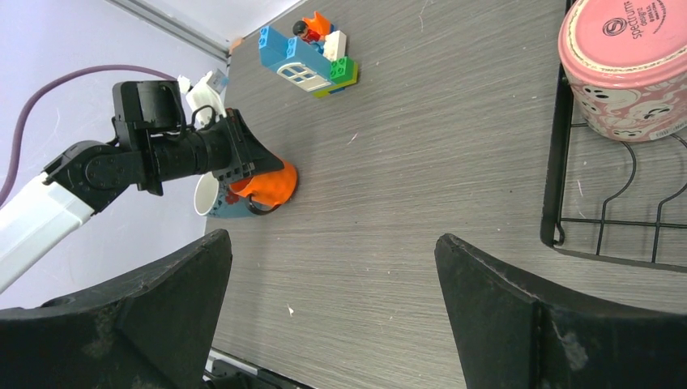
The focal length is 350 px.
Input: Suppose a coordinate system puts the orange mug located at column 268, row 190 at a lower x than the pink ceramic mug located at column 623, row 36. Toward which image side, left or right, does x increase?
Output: Right.
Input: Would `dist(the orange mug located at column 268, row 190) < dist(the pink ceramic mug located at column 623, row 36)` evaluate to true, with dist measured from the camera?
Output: No.
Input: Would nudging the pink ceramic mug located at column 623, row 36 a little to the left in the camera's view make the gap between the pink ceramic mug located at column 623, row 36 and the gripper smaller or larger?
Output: Smaller.
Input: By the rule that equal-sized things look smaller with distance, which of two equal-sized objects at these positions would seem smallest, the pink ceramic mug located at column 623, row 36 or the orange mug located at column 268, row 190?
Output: The orange mug.
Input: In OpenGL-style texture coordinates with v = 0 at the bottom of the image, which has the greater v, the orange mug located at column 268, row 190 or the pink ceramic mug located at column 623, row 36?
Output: The pink ceramic mug.
